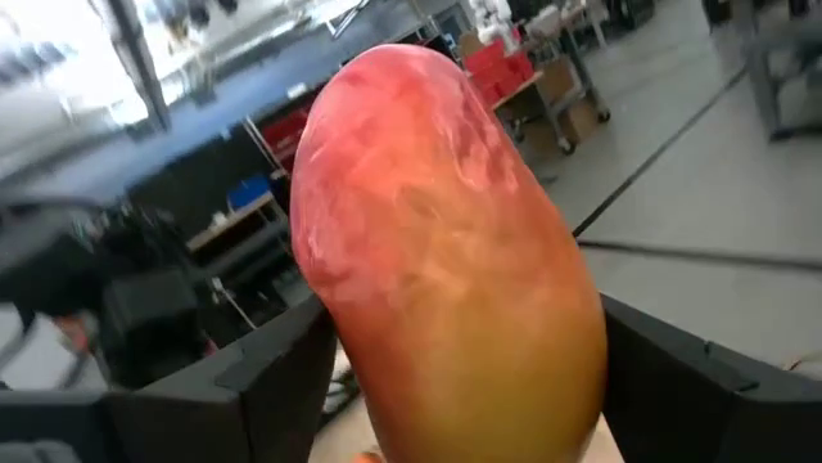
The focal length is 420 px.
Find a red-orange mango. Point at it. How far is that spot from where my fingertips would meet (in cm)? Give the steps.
Where the fingertips would meet: pixel (452, 305), depth ≈ 10.9 cm
Red-orange mango: pixel (437, 259), depth ≈ 7.3 cm
Forward = object depth - fingertip depth = 7.3 - 10.9 = -3.6 cm
Right of the fingertips ≈ -0.6 cm
Down from the fingertips ≈ -1.4 cm
Straight-line distance = sqrt(forward^2 + right^2 + down^2) = sqrt((-3.6)^2 + (-0.6)^2 + (-1.4)^2) = 3.9 cm
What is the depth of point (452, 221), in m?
0.074
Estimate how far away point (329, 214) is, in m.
0.084
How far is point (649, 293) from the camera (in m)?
1.726
